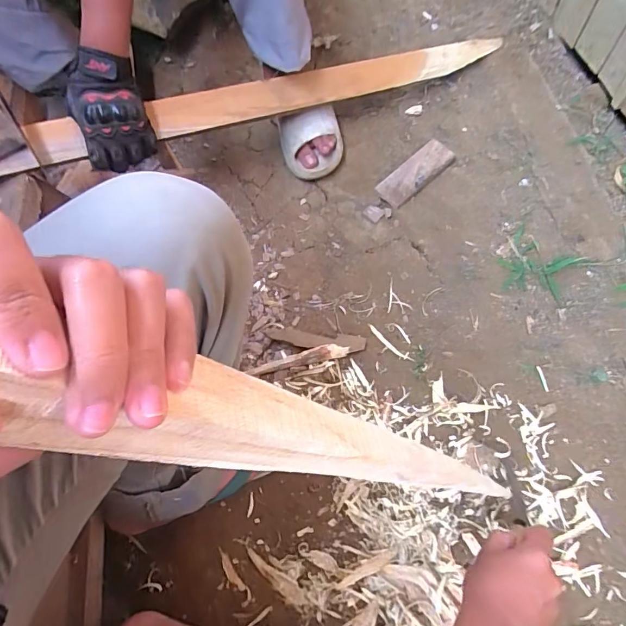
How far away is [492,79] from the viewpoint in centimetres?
91.1

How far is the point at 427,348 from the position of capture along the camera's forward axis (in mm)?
709

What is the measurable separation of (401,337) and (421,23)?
29.62 inches

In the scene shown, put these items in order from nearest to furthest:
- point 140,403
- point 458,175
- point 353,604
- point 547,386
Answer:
point 140,403 < point 353,604 < point 547,386 < point 458,175

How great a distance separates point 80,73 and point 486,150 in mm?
707

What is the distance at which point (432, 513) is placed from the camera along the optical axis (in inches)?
22.69

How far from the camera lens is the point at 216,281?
279 millimetres

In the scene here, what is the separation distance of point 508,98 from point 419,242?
37.5cm

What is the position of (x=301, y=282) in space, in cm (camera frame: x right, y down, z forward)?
(-2.1, -5.4, 77.9)

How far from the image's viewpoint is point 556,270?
2.421 feet

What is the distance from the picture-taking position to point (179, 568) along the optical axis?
0.58m

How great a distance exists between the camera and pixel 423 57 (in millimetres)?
859

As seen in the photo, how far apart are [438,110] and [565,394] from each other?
0.60 meters

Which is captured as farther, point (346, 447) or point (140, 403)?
point (346, 447)

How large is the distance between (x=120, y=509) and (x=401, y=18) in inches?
43.79

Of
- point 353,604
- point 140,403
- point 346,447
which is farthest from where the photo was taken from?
point 353,604

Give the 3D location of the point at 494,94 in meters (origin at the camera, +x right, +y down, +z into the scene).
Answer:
(0.374, -0.449, 0.894)

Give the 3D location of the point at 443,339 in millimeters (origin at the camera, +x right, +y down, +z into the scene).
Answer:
(216, 44, 722)

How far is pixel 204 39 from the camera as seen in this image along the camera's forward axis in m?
1.00

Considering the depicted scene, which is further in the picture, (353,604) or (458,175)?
(458,175)

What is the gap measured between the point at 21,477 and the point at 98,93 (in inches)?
21.08

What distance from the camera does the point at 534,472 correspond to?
594 mm

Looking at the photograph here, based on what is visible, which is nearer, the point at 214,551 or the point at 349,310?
the point at 214,551
